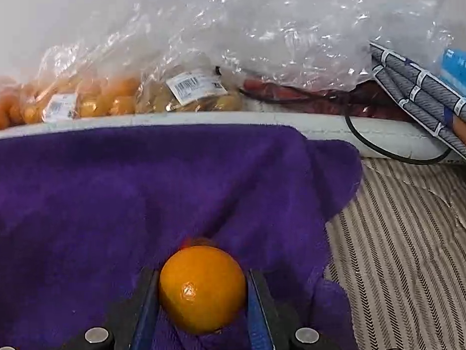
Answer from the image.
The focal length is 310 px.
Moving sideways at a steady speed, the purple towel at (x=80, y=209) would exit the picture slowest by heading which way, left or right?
right
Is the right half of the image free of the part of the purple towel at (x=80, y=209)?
yes
